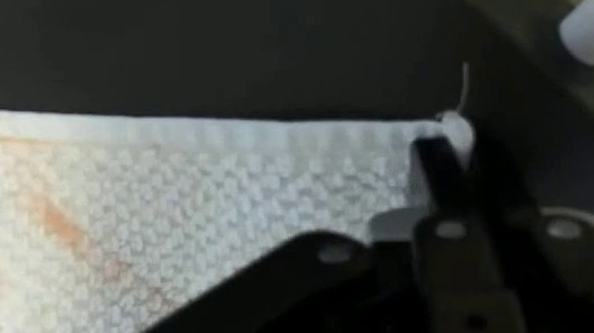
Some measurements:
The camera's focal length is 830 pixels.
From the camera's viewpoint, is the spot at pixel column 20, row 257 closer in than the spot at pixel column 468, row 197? No
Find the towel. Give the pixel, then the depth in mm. column 68, row 223, 209 mm
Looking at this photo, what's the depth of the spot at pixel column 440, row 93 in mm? About 165 mm
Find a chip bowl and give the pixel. Can't see any chip bowl
